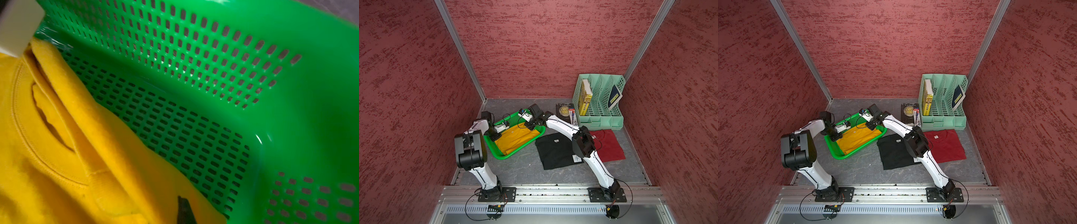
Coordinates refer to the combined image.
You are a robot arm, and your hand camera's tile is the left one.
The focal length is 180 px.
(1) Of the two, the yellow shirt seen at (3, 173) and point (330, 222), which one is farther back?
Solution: The yellow shirt seen at (3, 173)
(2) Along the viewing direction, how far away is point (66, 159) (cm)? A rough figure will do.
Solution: 15 cm
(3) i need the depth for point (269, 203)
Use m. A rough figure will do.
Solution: 0.15 m
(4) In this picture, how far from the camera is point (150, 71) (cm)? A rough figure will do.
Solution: 18 cm
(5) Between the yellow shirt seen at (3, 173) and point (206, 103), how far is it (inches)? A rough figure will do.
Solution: 8 in
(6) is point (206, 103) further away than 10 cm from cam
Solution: Yes
